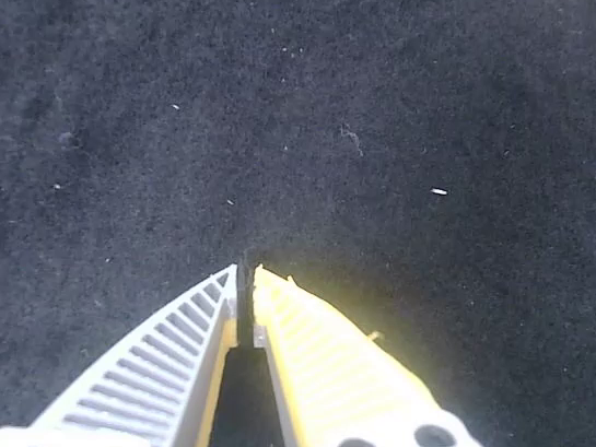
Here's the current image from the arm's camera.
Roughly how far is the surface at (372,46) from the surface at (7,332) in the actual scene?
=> 4.7 inches
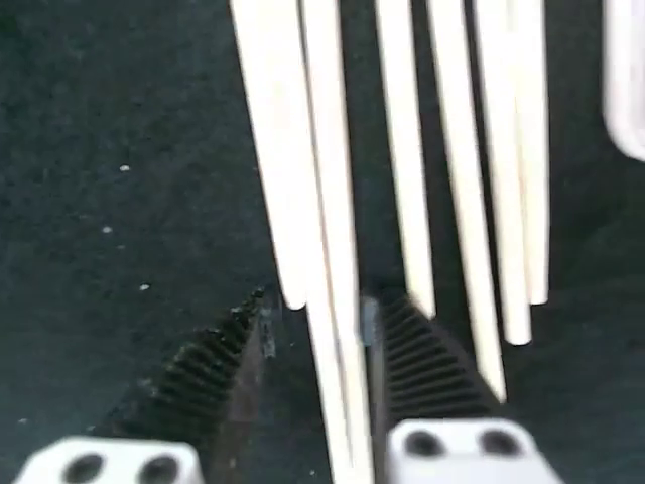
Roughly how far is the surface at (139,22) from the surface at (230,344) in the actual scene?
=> 2.7 inches
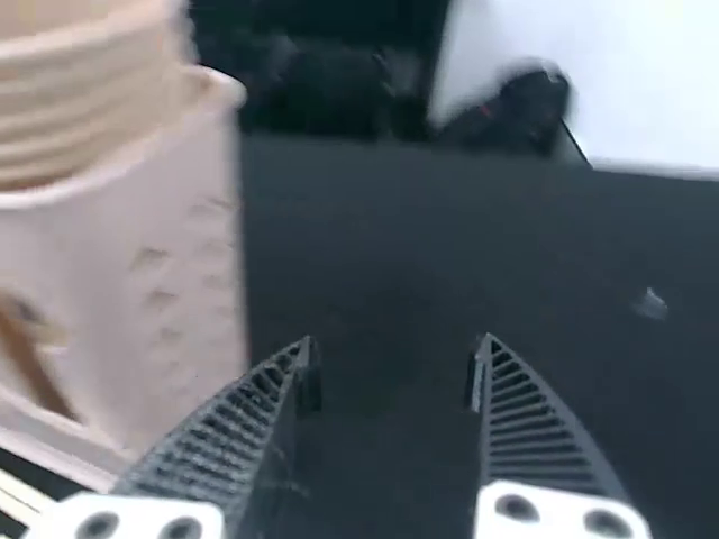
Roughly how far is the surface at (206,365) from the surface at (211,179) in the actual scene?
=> 2.9 inches
